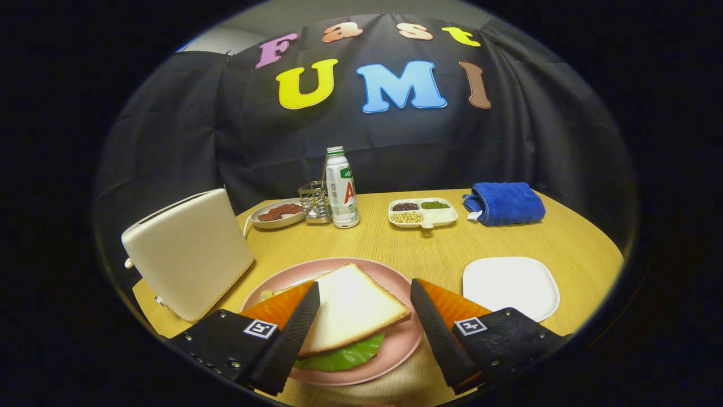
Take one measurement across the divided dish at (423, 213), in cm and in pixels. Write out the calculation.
True size ≈ 17.2 cm
Edges: (387, 213), (457, 213)
Apparent size = 457 − 387 = 70 px
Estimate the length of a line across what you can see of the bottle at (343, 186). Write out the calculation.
True size ≈ 6.3 cm
Edges: (327, 190), (354, 185)
Apparent size = √((354 − 327)² + (190 − 185)²) = 27 px
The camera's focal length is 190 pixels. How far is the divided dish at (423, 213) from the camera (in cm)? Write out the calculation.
Depth = focal length × true size ÷ apparent size = 190 × 17.2 ÷ 70 = 46.7 cm
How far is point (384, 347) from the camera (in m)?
0.127
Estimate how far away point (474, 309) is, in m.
0.082
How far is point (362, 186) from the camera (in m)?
0.773
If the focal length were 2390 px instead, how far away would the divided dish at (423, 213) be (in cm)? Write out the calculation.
Depth = focal length × true size ÷ apparent size = 2390 × 17.2 ÷ 70 = 587.3 cm
